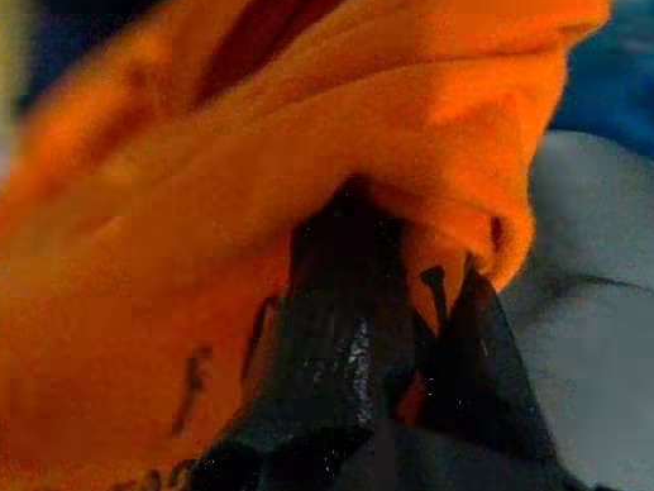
Pixel (x=442, y=313) is at a depth of 7 centimeters.
Comparing pixel (x=614, y=311) and pixel (x=471, y=298), the smaller distance from the camera belongs to pixel (x=471, y=298).
Pixel (x=442, y=313) and pixel (x=467, y=467) sit about 2 centimeters from each other.
Seen from the camera, pixel (x=321, y=184) lies at a depth of 7 centimeters.
